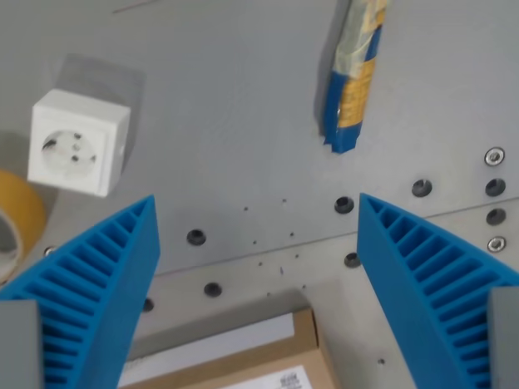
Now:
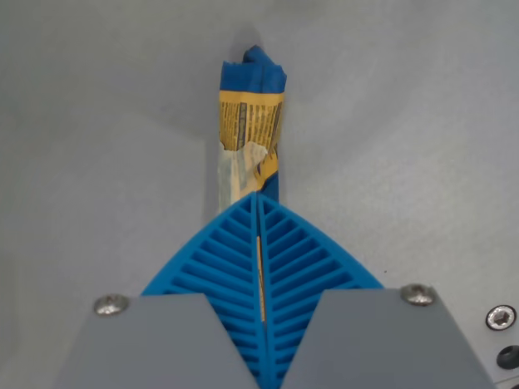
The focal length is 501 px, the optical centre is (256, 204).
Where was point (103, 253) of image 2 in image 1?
[247, 71]
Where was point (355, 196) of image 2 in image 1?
[422, 54]
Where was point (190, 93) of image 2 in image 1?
out of view
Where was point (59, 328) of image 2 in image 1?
[203, 124]
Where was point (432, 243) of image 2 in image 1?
[463, 96]
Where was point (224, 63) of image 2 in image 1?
out of view
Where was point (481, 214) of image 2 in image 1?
[498, 80]
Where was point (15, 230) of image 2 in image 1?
[193, 44]
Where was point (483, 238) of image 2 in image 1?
[496, 98]
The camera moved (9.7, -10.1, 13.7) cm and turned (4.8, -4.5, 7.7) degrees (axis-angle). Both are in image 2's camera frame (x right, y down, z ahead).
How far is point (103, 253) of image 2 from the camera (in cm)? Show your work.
In image 1: (247, 71)
Lens distortion: small
With the camera's turn undone = (247, 71) rotated by (-4.8, 4.5, -7.7) degrees = (271, 115)
Shift in x = 271 − 103 = 168 px
Pixels from centre = 271 − 256 = 15 px
Depth = (focal length × move right − pixels from centre × move ahead) ÷ shift = (501 × 9.7 − 15 × 13.7) ÷ 168 = (4859.7 − 205.5) ÷ 168 = 4654.2 ÷ 168 = 27.7 cm
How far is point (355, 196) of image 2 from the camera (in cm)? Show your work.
In image 1: (422, 54)
Lens distortion: small
With the camera's turn undone = (422, 54) rotated by (-4.8, 4.5, -7.7) degrees = (443, 72)
Shift in y = 72 − 196 = -124 px
Pixels from centre = 72 − 204 = -132 px
Depth = (focal length × move down − pixels from centre × move ahead) ÷ shift = (501 × (-10.1) − (-132) × 13.7) ÷ (-124) = (-5060.1 − (-1808.4)) ÷ (-124) = -3251.7 ÷ (-124) = 26.2 cm
